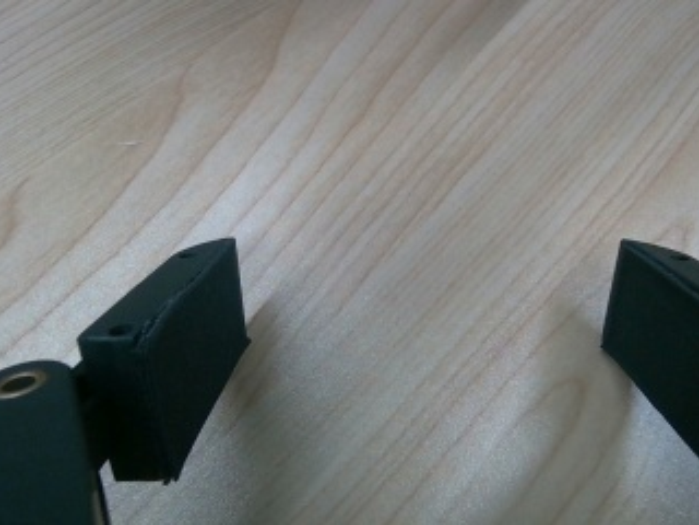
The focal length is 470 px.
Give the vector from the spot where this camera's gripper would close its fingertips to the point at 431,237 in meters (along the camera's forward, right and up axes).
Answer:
(0.002, 0.001, 0.013)

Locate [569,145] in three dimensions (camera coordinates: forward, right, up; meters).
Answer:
(0.123, 0.059, 0.032)

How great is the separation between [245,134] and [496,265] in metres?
0.07

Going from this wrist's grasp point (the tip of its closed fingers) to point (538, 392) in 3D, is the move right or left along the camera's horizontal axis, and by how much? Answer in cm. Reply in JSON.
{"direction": "right", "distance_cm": 2.1}

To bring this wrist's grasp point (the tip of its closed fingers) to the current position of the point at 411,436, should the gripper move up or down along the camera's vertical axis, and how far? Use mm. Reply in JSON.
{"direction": "down", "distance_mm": 29}

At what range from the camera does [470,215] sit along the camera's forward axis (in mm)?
116

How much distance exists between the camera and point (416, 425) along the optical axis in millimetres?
96

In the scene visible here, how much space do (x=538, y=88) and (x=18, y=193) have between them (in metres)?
0.14

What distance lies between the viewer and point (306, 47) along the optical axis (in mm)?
144

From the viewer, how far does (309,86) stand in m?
0.14

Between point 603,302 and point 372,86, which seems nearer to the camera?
point 603,302

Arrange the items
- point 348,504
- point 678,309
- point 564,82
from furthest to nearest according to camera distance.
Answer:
point 564,82 > point 348,504 > point 678,309

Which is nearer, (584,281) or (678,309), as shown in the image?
(678,309)

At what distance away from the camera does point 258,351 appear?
0.344ft

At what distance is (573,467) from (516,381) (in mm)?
19

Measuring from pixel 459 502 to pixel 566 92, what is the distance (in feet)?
0.37

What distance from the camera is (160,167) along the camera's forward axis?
0.418 ft

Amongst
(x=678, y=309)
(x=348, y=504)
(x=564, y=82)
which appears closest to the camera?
(x=678, y=309)

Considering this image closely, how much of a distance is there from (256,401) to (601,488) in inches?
2.79

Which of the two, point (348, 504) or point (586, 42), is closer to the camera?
point (348, 504)

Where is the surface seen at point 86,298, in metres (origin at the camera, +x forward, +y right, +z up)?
(0.112, -0.060, -0.008)

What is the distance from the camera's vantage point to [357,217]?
11.7cm

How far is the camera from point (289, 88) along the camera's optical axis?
0.14 meters

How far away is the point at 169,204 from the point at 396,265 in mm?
59

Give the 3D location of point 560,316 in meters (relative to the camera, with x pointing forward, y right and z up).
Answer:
(0.103, 0.048, -0.012)

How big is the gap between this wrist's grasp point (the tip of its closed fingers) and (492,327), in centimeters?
1.7

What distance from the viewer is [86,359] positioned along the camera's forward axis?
64mm
